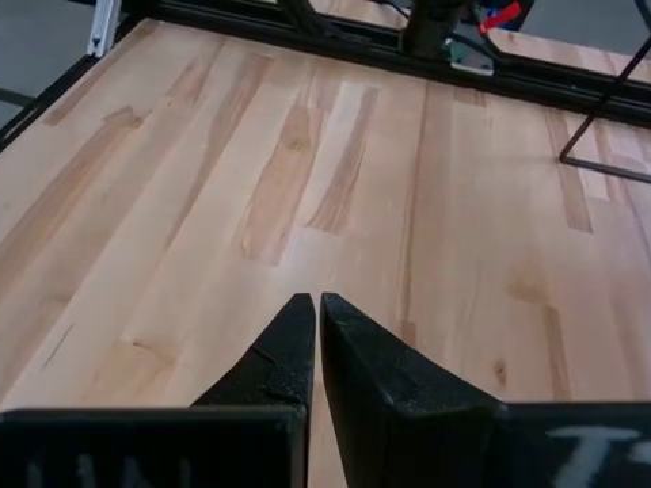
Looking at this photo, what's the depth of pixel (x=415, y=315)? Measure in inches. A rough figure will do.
13 in.
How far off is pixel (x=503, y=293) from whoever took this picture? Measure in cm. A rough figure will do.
36 cm.
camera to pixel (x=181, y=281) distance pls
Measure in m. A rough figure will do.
0.32 m.
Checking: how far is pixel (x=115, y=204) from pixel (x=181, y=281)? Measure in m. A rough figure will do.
0.10 m.
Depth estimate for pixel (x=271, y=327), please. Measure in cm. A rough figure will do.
8 cm.
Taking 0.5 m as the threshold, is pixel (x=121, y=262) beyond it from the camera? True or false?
False.
